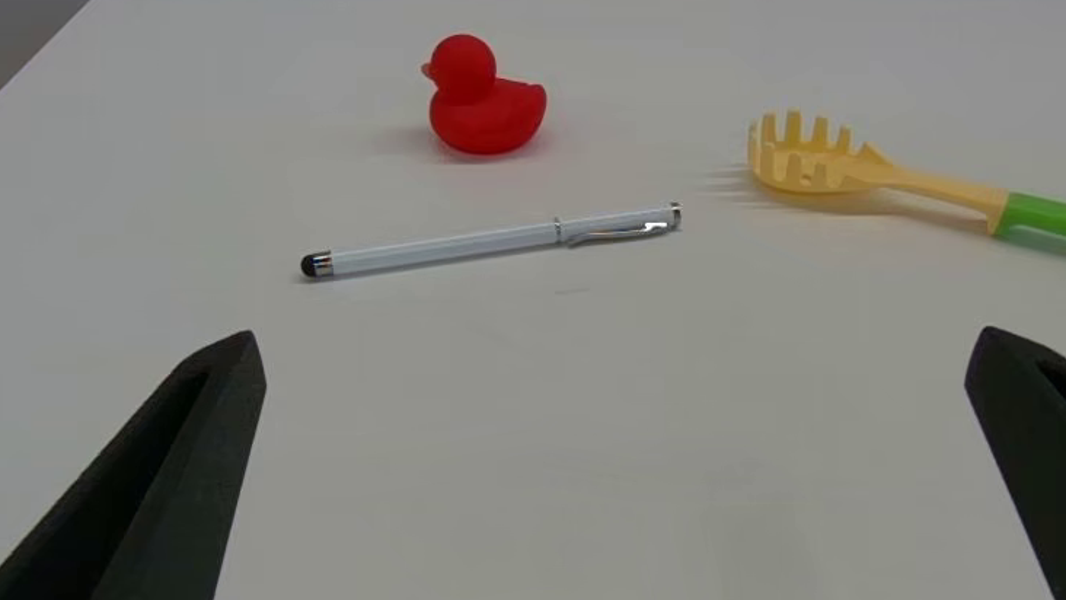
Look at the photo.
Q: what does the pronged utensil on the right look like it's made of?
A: plastic
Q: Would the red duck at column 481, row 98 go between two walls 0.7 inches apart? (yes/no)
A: No.
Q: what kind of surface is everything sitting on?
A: The items are on a plain, flat white surface.
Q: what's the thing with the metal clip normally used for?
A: writing or tapping touchscreens
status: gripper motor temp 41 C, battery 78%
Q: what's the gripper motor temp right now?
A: 41 C
